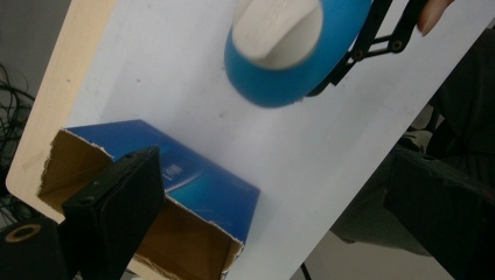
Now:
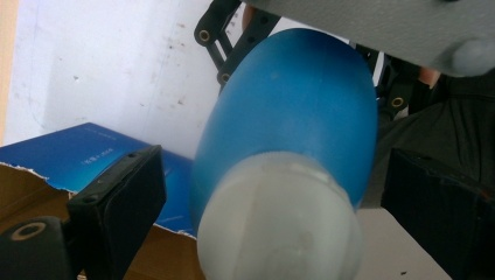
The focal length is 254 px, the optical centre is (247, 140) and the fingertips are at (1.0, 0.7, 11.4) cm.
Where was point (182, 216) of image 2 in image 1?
[212, 210]
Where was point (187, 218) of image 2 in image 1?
[217, 213]
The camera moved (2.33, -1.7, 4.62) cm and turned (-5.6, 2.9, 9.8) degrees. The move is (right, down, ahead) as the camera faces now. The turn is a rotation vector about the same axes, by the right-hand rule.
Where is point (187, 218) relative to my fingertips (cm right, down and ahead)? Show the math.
Same point in image 1: (217, 213)
Lens distortion: small
With the camera's turn undone = (217, 213) rotated by (5.6, -2.9, -9.8) degrees = (215, 192)
Shift in x = 215 - 187 = 28 px
Pixels from centre = 215 - 247 = -32 px
Depth = (focal length × move right - pixels from centre × move ahead) / shift = (254 × 2.33 - (-32) × 4.62) / 28 = (591.82 - (-147.84)) / 28 = 739.66 / 28 = 26.4 cm
Right of the camera = (x - centre x) × depth / focal length = (187 - 247) × 26.4 / 254 = -6.2 cm
Down from the camera = (y - centre y) × depth / focal length = (218 - 140) × 26.4 / 254 = 8.1 cm
From the fingertips = (right, down, depth) - fingertips = (-6.2, 8.1, 26.4) - (1.0, 0.7, 11.4) = (-7.2, 7.4, 15.0) cm
Would the fingertips close on that exact spot? no
